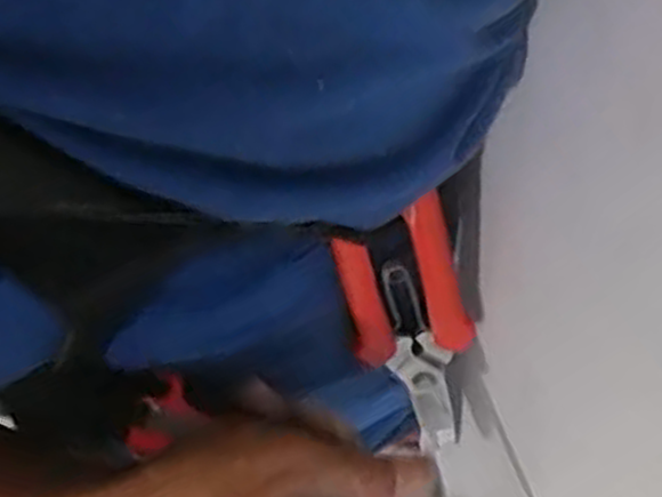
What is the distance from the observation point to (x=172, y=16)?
236 millimetres

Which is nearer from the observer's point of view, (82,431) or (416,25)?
(416,25)

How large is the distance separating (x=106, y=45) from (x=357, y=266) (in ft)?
0.577

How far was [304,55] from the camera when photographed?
25.6 cm

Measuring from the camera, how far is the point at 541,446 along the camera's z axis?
375 mm

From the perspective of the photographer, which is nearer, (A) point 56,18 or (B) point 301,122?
(A) point 56,18

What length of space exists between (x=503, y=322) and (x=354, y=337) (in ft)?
0.216

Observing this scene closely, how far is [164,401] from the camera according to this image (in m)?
0.404

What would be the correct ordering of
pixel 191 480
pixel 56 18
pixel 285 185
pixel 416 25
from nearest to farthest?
pixel 56 18, pixel 416 25, pixel 285 185, pixel 191 480

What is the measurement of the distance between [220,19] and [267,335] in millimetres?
184

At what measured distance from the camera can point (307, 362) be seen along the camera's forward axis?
0.408 metres

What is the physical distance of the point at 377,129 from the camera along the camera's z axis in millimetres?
290

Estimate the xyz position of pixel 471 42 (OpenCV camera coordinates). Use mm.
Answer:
(43, -62, 281)

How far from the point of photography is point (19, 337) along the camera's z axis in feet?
1.001

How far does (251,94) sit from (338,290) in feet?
0.495

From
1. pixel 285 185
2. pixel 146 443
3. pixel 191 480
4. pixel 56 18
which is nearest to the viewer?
pixel 56 18

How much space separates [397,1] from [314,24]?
2.4 cm

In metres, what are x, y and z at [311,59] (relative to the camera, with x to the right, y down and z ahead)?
(-0.006, -0.053, 0.258)

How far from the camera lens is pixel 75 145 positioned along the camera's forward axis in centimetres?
25.4

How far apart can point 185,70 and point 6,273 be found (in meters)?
0.088

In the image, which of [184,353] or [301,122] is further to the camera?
[184,353]

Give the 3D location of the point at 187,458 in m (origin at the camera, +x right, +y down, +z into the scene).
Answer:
(-0.055, 0.080, 0.348)

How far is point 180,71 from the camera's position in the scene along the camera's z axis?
247 mm
